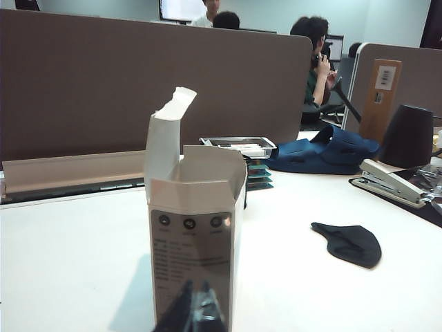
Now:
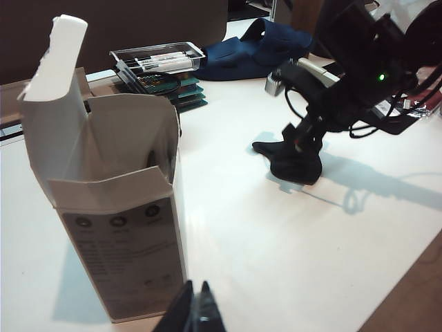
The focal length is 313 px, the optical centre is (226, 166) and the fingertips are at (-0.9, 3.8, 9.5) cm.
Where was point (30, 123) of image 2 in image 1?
[152, 136]
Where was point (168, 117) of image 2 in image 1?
[239, 170]
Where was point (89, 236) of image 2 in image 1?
[164, 235]
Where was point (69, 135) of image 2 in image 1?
[167, 163]
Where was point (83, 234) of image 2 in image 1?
[160, 233]
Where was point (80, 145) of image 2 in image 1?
[171, 176]
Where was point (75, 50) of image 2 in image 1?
[187, 102]
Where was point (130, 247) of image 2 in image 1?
[192, 253]
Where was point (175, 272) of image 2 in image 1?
[223, 296]
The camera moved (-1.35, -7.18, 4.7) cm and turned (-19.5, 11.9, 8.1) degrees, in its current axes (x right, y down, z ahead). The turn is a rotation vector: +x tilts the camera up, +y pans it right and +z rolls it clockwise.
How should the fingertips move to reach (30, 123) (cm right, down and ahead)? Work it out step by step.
Same point in image 1: (152, 136)
Lens distortion: small
Without the rotation = (152, 136) rotated by (19.5, -11.9, -8.1) degrees = (54, 31)
Shift in y = 31 - 123 = -92 px
Pixels from centre = 31 - 166 = -135 px
Depth = (focal length * move down - pixels from centre * move ahead) / shift = (313 * (-7.18) - (-135) * 4.7) / (-92) = (-2247.34 - (-634.5)) / (-92) = -1612.84 / (-92) = 17.5 cm
Right of the camera = (x - centre x) * depth / focal length = (30 - 226) * 17.5 / 313 = -11.0 cm
Down from the camera = (y - centre y) * depth / focal length = (123 - 166) * 17.5 / 313 = -2.4 cm
Offset = (right, down, depth) - fingertips = (-11.0, -2.4, 17.5) - (-0.9, 3.8, 9.5) = (-10.1, -6.2, 8.0) cm
Between the fingers? no
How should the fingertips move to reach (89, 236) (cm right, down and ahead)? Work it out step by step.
Same point in image 1: (164, 235)
Lens distortion: small
Without the rotation = (164, 235) rotated by (19.5, -11.9, -8.1) degrees = (98, 141)
Shift in y = 141 - 236 = -95 px
Pixels from centre = 141 - 166 = -25 px
Depth = (focal length * move down - pixels from centre * move ahead) / shift = (313 * (-7.18) - (-25) * 4.7) / (-95) = (-2247.34 - (-117.5)) / (-95) = -2129.84 / (-95) = 22.4 cm
Right of the camera = (x - centre x) * depth / focal length = (89 - 226) * 22.4 / 313 = -9.8 cm
Down from the camera = (y - centre y) * depth / focal length = (236 - 166) * 22.4 / 313 = 5.0 cm
Offset = (right, down, depth) - fingertips = (-9.8, 5.0, 22.4) - (-0.9, 3.8, 9.5) = (-8.9, 1.2, 12.9) cm
Between the fingers? no
